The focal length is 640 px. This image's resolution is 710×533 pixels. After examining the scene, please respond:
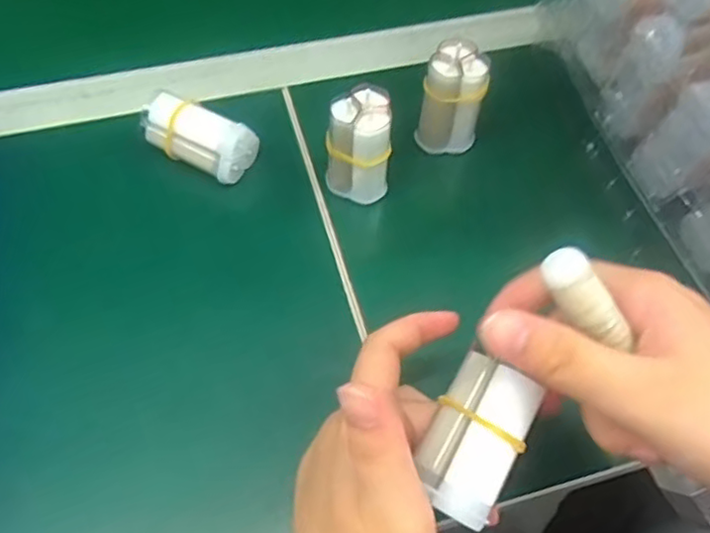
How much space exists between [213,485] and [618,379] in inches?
7.54

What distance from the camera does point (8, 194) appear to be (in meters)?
0.36

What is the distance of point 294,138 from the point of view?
0.42m

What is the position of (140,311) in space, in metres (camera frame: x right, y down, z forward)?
(-0.115, 0.024, 0.342)

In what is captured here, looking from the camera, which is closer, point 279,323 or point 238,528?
point 238,528

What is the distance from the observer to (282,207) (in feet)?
1.27

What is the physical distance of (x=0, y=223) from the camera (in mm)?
347

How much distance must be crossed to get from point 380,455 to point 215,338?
15.6 centimetres

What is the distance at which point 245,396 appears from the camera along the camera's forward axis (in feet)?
1.07

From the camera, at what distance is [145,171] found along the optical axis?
0.38 m

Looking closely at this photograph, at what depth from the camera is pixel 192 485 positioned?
30.2 cm

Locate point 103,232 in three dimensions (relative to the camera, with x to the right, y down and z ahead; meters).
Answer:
(-0.142, -0.019, 0.360)

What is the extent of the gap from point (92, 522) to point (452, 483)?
0.555 ft

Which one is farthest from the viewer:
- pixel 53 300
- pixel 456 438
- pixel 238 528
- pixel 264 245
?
pixel 264 245

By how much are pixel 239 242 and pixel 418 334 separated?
5.39 inches

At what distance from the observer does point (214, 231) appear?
37.6 centimetres

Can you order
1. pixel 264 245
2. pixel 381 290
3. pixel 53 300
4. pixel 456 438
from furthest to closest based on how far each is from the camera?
pixel 381 290 → pixel 264 245 → pixel 53 300 → pixel 456 438

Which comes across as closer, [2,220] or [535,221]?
[2,220]

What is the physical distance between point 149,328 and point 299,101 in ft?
0.62

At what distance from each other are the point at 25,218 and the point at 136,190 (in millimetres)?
61

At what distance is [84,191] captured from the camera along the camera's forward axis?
37.0 centimetres

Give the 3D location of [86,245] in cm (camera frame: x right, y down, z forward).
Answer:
(-14.9, -1.2, 35.4)
